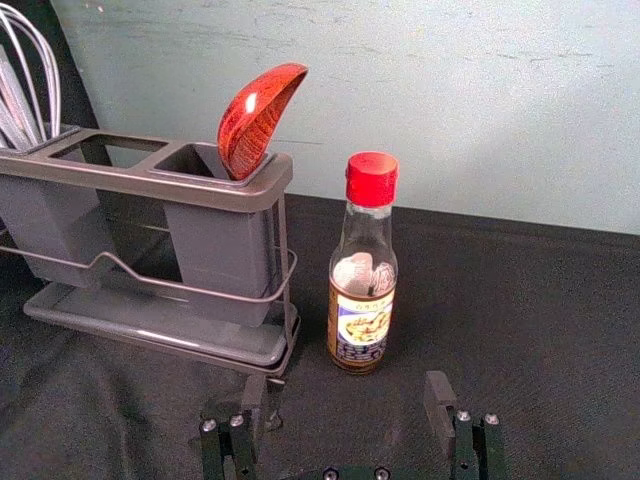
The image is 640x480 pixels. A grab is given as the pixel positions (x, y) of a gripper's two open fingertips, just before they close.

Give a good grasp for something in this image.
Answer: [[323, 208], [409, 220]]

